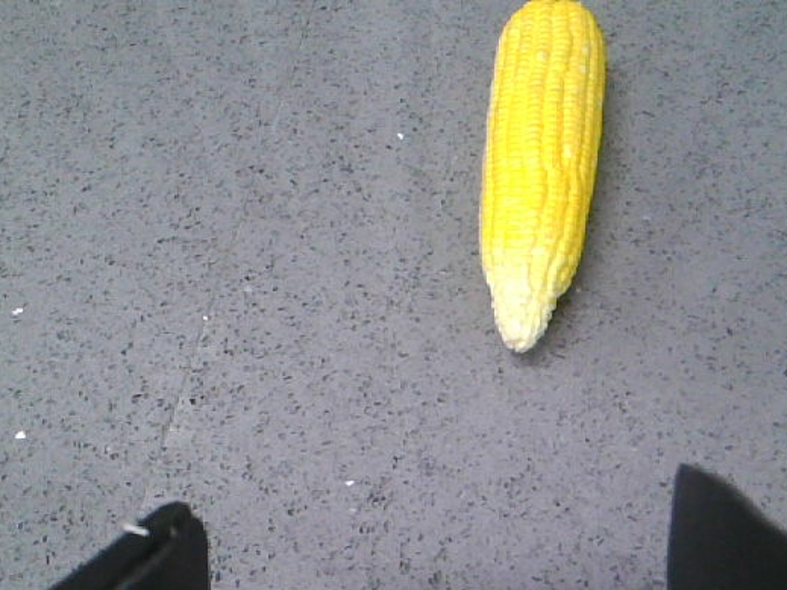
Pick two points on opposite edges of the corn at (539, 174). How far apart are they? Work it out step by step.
Physical size ~ 4.6 cm
Edges: (482, 169), (593, 180)
Size in the image = sqrt((593 - 482)**2 + (180 - 169)**2) = 112 px
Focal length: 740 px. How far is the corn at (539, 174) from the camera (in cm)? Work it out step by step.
Distance = focal length * physical size / size in the image = 740 * 4.6 / 112 = 30.4 cm
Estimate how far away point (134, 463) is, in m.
0.278
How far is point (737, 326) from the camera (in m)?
0.310
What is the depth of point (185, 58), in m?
0.398
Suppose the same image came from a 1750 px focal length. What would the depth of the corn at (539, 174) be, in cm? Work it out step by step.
Distance = focal length * physical size / size in the image = 1750 * 4.6 / 112 = 71.9 cm
